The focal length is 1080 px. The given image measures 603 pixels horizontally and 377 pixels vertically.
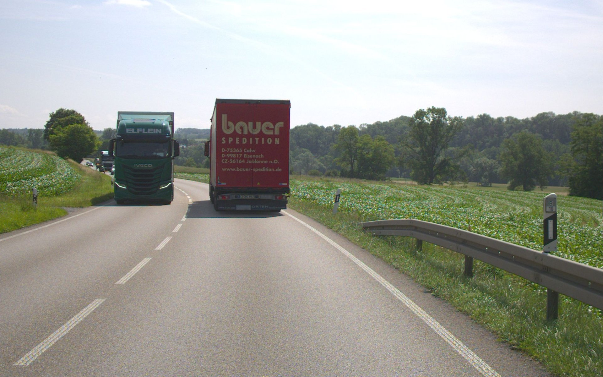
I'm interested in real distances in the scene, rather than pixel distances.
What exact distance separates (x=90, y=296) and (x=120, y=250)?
7.04 meters

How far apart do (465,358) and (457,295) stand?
3.54 metres

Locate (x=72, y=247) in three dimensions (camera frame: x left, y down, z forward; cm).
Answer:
(442, 121, 2094)

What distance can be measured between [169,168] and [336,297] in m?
35.0

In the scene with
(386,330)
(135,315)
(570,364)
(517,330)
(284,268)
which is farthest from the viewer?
(284,268)

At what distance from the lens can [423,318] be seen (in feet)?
36.2

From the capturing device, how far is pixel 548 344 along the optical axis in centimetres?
878

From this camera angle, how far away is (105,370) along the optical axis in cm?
810

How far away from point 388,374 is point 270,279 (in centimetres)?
691

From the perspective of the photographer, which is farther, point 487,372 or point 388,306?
point 388,306

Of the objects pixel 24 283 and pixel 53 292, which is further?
pixel 24 283

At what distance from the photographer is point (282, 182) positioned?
36075 mm

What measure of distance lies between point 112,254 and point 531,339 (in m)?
11.3

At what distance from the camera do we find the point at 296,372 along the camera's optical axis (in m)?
8.04

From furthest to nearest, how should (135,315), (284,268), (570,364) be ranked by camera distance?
(284,268) > (135,315) > (570,364)

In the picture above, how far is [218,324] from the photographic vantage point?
418 inches

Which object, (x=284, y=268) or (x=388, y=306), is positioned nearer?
(x=388, y=306)

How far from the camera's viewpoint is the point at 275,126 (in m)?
36.0

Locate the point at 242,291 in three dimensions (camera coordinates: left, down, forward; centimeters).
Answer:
(71, 132, 1342)

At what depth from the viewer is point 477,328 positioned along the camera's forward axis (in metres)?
10.5

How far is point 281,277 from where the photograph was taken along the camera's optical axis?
15.3 meters

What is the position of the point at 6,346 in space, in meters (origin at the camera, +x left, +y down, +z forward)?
(2.53, 1.39, 9.29)

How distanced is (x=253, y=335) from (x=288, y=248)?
1056cm
